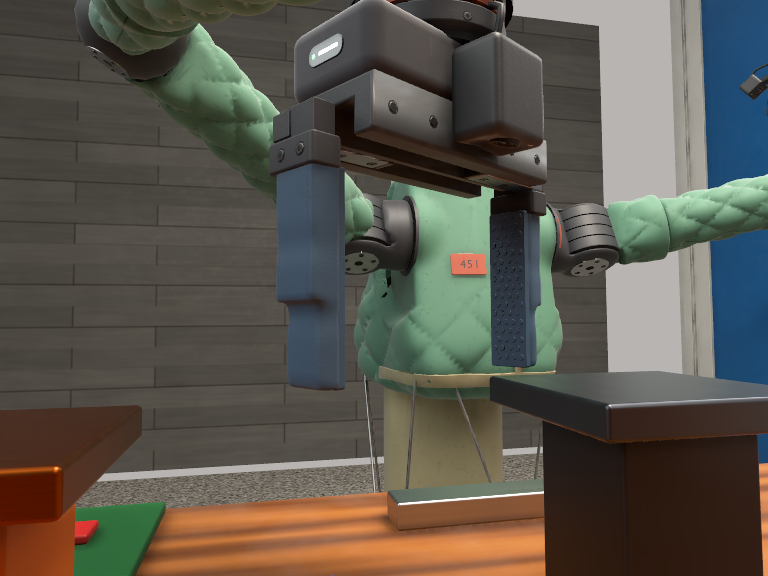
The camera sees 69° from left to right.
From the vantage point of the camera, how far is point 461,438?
125.7 centimetres

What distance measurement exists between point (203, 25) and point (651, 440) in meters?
3.889

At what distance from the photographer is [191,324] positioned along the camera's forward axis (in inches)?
132.81

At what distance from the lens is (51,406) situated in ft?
10.443

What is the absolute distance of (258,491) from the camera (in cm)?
287.5

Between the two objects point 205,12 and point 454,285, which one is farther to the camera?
point 454,285

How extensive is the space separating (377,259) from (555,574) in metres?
0.825

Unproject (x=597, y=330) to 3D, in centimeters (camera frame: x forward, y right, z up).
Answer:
(397.4, 150.5, -30.0)

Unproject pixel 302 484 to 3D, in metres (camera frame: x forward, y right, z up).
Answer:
(2.992, -0.433, -1.043)

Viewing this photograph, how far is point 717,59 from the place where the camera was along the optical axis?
2.577 m

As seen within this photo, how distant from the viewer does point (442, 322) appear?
3.365ft

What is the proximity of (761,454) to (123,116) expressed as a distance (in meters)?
3.696

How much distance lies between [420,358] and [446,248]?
0.692 ft

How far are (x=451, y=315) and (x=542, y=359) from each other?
19.7cm

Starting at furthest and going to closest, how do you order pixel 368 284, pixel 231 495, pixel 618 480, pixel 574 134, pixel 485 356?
1. pixel 574 134
2. pixel 231 495
3. pixel 368 284
4. pixel 485 356
5. pixel 618 480

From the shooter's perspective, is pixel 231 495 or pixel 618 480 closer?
pixel 618 480

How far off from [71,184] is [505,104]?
11.901ft

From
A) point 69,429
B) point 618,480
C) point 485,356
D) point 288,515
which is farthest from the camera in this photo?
point 485,356

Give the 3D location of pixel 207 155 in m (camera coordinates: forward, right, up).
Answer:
(3.447, -1.079, 0.810)

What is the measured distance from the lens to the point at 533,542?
0.342 m

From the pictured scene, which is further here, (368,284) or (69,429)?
(368,284)

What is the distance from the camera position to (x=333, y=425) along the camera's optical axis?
3528mm

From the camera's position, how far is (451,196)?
108.2 centimetres
